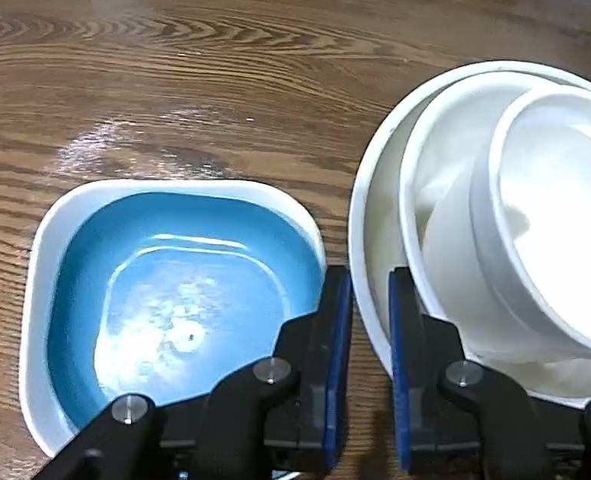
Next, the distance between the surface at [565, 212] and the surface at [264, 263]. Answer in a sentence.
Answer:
The estimated distance from the surface at [264, 263] to the surface at [565, 212] is 14.4 centimeters.
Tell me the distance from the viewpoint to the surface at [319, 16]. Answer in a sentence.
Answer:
The distance from the camera to the surface at [319, 16] comes out to 34.5 centimeters.
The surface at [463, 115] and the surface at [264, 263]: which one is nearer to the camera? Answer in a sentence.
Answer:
The nearer to the camera, of the surface at [463, 115] and the surface at [264, 263], is the surface at [463, 115].
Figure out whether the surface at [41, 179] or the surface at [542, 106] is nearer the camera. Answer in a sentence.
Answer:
In the depth comparison of the surface at [542, 106] and the surface at [41, 179], the closer one is the surface at [542, 106].
